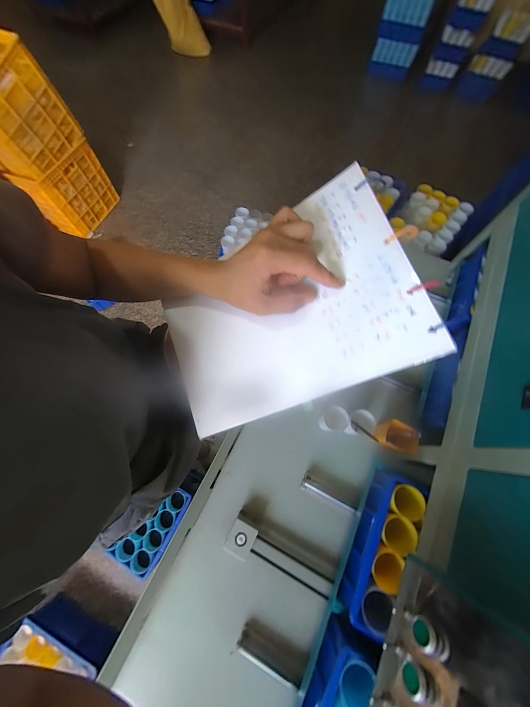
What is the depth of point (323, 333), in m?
0.275
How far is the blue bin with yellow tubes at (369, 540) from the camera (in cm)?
49.6
